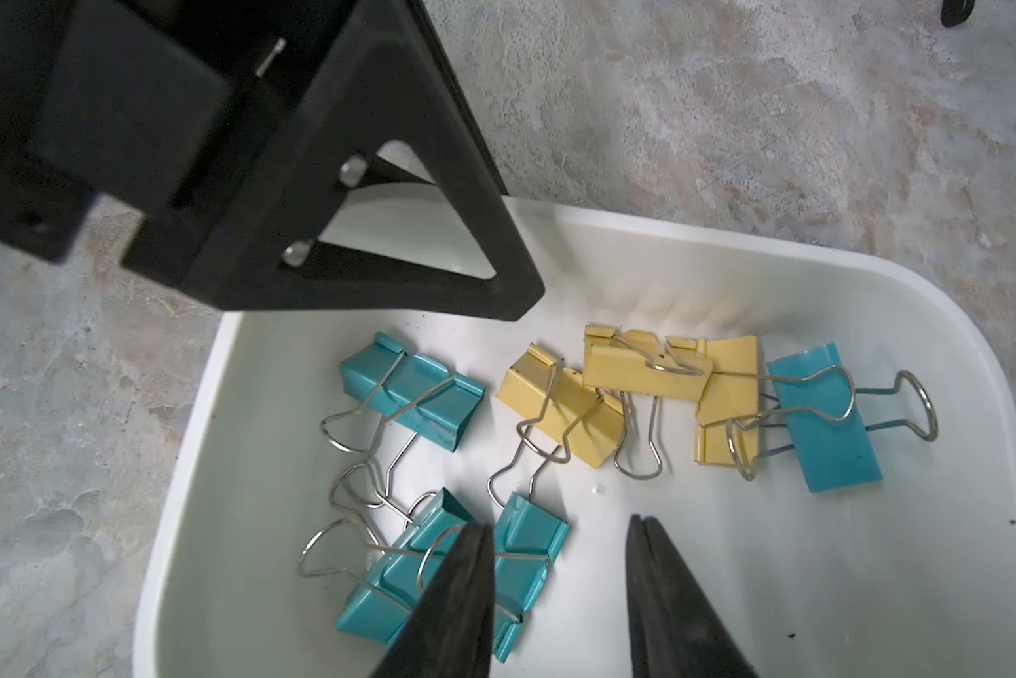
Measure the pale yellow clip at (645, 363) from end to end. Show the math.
Physical size ≈ 5.2 cm
Opposite edges: (585, 354), (710, 373)
Size in the image = √((710 − 585)² + (373 − 354)²) = 126 px
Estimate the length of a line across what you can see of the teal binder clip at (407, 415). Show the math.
Physical size ≈ 5.3 cm
Opposite edges: (343, 382), (458, 441)
Size in the image = √((458 − 343)² + (441 − 382)²) = 129 px
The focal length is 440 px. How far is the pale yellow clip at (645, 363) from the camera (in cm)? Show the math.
Distance from the camera = focal length × physical size / size in the image = 440 × 5.2 / 126 = 18.2 cm
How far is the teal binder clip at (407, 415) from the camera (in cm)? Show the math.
Distance from the camera = focal length × physical size / size in the image = 440 × 5.3 / 129 = 18.1 cm
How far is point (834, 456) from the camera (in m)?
0.167
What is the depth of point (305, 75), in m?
0.070
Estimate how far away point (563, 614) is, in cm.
16.8
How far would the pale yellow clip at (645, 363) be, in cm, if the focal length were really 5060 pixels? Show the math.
Distance from the camera = focal length × physical size / size in the image = 5060 × 5.2 / 126 = 208.8 cm
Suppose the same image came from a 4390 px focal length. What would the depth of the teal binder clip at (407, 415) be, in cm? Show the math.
Distance from the camera = focal length × physical size / size in the image = 4390 × 5.3 / 129 = 180.4 cm
